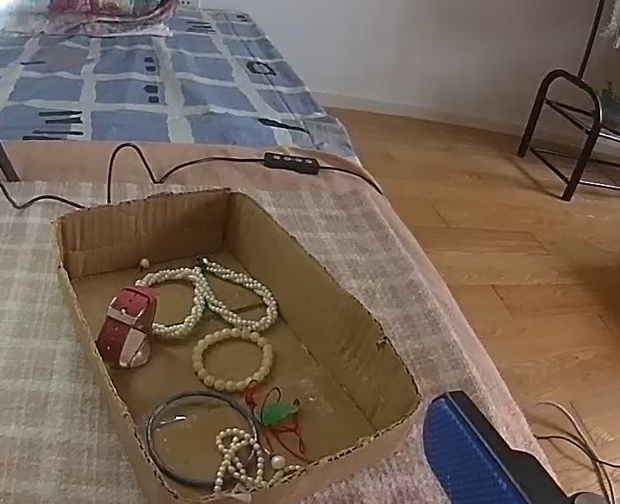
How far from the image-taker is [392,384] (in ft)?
1.12

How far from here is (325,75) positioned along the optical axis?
180.5cm

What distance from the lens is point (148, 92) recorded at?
834 mm

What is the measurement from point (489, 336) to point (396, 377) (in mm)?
756

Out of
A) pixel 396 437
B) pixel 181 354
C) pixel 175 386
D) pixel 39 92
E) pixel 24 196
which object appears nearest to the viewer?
pixel 396 437

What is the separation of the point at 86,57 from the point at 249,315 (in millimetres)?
776

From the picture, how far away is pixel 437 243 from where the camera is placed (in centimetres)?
127.0

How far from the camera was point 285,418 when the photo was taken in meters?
0.34

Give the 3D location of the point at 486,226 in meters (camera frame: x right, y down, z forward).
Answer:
(0.488, -0.064, 1.405)

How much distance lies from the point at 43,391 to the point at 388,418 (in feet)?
0.76

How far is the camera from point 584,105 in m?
1.94

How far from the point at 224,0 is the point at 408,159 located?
769 millimetres

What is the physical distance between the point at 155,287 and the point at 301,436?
0.18 meters

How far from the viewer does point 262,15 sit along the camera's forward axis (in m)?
1.62

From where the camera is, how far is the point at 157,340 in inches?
14.91

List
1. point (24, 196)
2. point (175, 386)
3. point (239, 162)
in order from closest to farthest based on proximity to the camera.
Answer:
point (175, 386)
point (24, 196)
point (239, 162)

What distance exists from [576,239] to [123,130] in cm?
134.5

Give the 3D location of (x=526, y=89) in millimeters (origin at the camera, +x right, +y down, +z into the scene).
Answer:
(936, -655, 2041)

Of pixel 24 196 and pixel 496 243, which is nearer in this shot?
pixel 24 196

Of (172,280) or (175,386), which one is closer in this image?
(175,386)

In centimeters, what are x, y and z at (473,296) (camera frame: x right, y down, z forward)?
(36.1, 9.6, 112.7)

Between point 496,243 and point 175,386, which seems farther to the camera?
point 496,243

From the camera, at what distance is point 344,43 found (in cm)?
174.7
